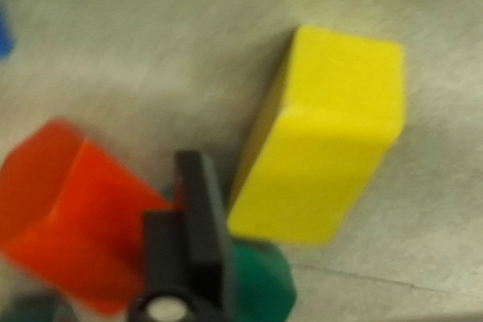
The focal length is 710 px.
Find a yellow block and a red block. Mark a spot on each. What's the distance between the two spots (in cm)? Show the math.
Yellow block: pixel (330, 117), depth ≈ 15.2 cm
Red block: pixel (67, 201), depth ≈ 16.7 cm
Gap across the image ≈ 6.1 cm
Depth gap = 16.7 − 15.2 = 1.5 cm
Straight-line distance = √(gap across the image² + depth gap²) = √(6.1² + 1.5²) = 6.3 cm
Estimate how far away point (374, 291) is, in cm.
26.1
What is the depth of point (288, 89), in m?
0.155
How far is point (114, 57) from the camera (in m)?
0.180
